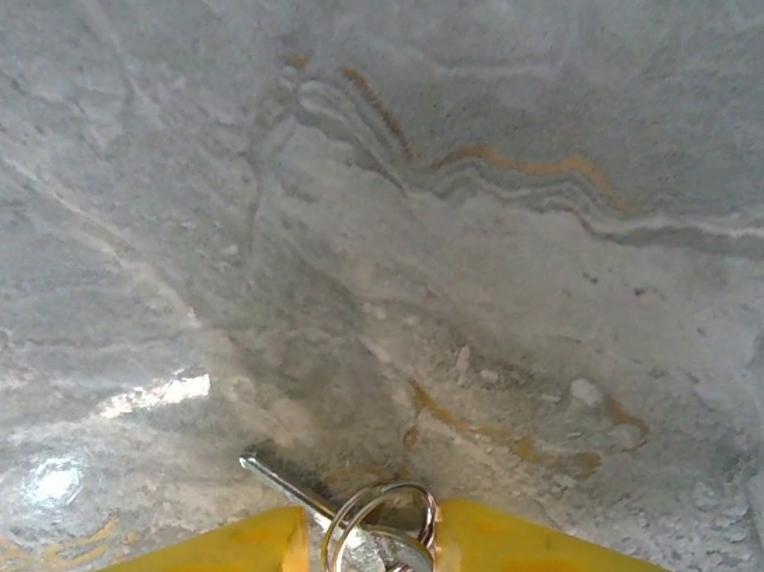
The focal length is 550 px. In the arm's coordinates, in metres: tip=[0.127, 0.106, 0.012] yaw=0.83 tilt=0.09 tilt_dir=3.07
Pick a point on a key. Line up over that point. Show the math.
Key: pixel (387, 554)
Where the gripper would land: (374, 521)
Offset right in the picture ≈ 0.003 m
Offset up in the picture ≈ -0.007 m
Picture right, in the arm's axes = (cos(yaw), sin(yaw)) = (cos(0.83), sin(0.83)) = (0.675, 0.738)
Picture up, in the arm's axes = (-sin(yaw), cos(yaw)) = (-0.738, 0.675)
Move = offset right × picture right + offset up × picture up = 0.003 × (0.675, 0.738) + (-0.007) × (-0.738, 0.675) = (0.007, -0.003) m
New position = tip + move = (0.127, 0.106) + (0.007, -0.003) = (0.134, 0.103) m
Length of the move = √(0.007² + (-0.003)²) = 0.008 m
Lined up before moving (within 0.02 m)? 0.008 < 0.02, so yes
